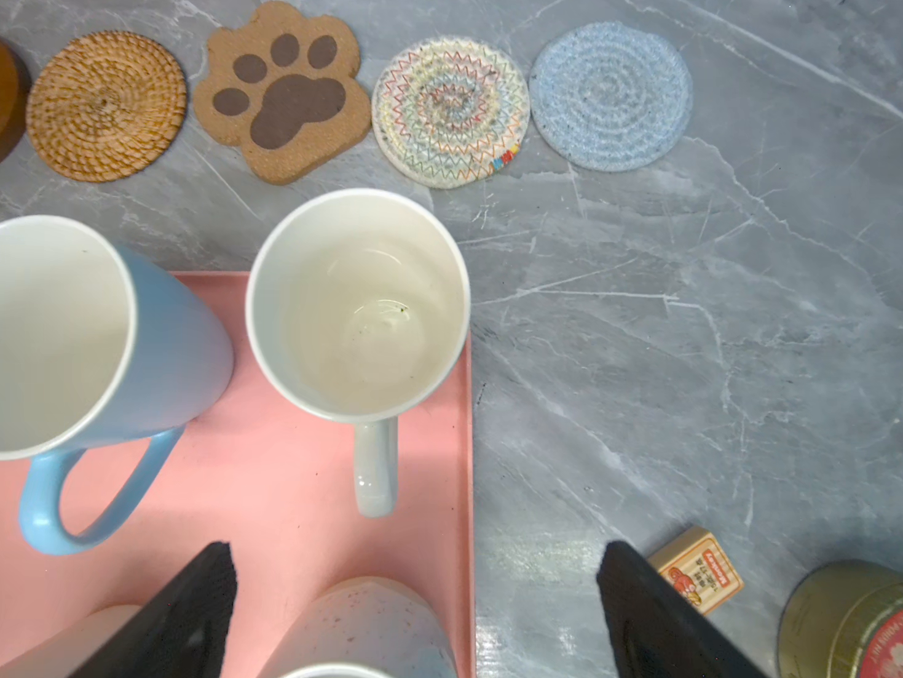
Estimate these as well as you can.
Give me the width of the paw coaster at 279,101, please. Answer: 11.5 centimetres
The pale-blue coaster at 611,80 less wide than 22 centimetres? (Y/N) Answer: Y
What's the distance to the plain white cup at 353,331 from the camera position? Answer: 24.8 centimetres
